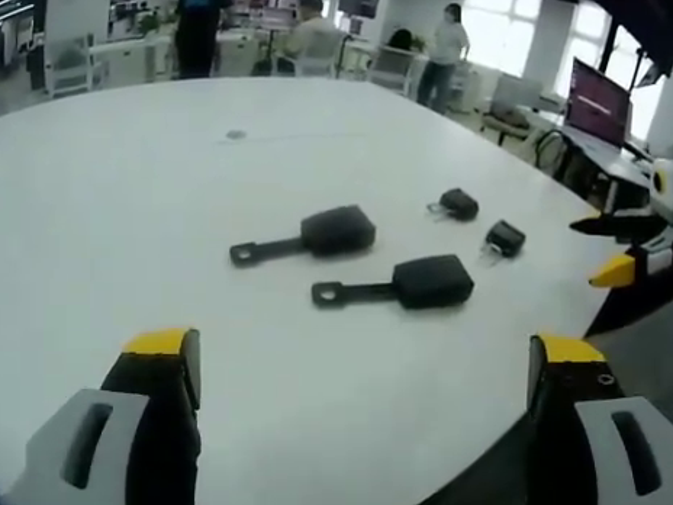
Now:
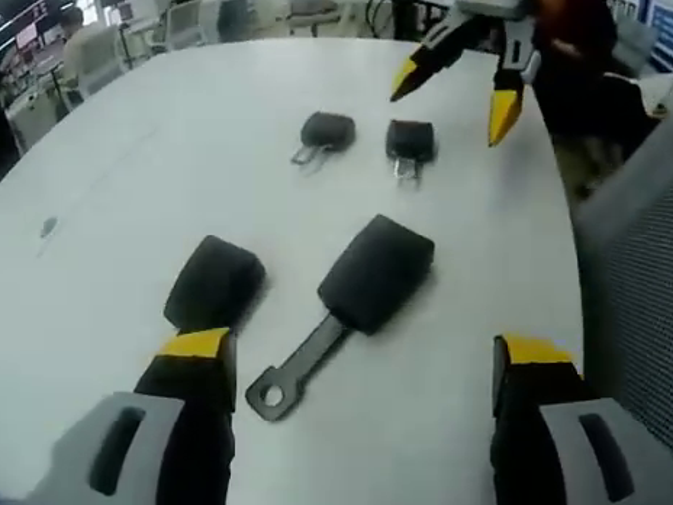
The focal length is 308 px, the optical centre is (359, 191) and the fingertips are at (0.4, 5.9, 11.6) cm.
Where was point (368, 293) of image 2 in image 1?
[420, 287]
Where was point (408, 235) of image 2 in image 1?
[463, 275]
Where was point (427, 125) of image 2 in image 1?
[522, 235]
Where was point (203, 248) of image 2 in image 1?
[348, 208]
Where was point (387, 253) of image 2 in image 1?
[445, 276]
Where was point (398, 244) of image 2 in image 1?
[454, 275]
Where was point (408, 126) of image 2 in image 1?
[509, 229]
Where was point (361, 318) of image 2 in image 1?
[406, 296]
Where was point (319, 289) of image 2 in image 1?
[396, 266]
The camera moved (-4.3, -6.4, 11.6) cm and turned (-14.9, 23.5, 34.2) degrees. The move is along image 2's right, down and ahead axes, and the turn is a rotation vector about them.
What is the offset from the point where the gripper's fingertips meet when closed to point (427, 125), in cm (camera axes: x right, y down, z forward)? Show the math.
Match in image 1: (522, 235)
Lens distortion: too large to triangulate
Estimated depth ≈ 32.1 cm
Right of the camera ≈ 7.4 cm
Down from the camera ≈ -7.1 cm
Offset = (right, down, depth) - fingertips = (7.4, -7.1, 32.1) - (0.4, 5.9, 11.6) = (7.0, -13.0, 20.5) cm
Is that point where the fingertips would close? no
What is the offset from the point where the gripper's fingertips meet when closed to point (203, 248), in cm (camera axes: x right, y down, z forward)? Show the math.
Match in image 1: (348, 208)
Lens distortion: too large to triangulate
Estimated depth ≈ 20.7 cm
Right of the camera ≈ -11.6 cm
Down from the camera ≈ 4.3 cm
Offset = (right, down, depth) - fingertips = (-11.6, 4.3, 20.7) - (0.4, 5.9, 11.6) = (-12.0, -1.6, 9.1) cm
Is that point where the fingertips would close? no
